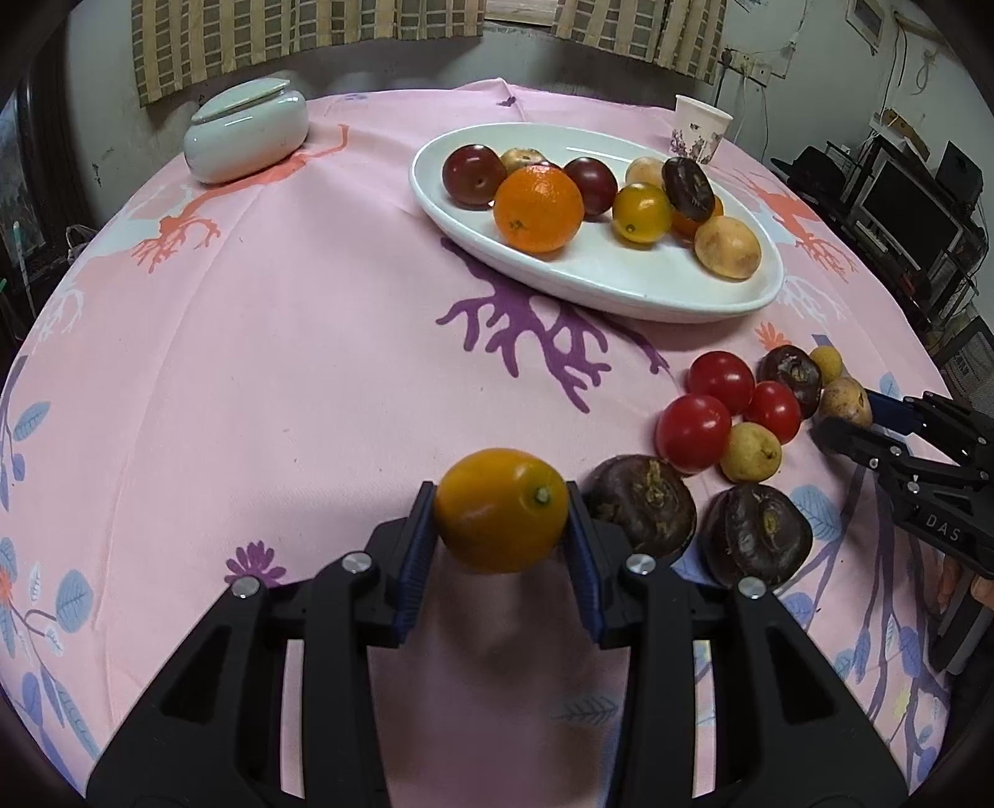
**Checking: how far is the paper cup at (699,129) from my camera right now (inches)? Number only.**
11.9

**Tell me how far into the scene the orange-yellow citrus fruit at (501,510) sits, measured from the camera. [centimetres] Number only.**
9.6

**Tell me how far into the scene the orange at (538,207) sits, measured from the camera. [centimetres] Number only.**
16.5

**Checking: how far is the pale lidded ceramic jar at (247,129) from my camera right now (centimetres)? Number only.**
22.2

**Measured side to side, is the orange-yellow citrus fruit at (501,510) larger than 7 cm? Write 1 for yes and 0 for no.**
0

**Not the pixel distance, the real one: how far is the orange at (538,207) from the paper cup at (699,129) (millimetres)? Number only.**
321

